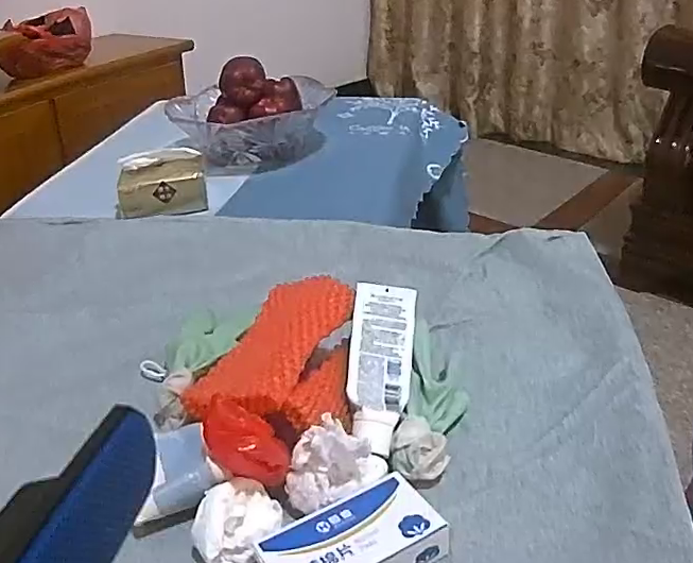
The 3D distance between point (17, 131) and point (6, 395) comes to 103.3 centimeters.
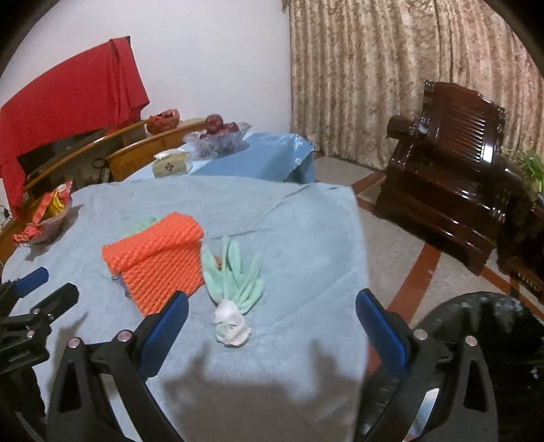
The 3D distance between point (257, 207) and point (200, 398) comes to 31.8 centimeters.
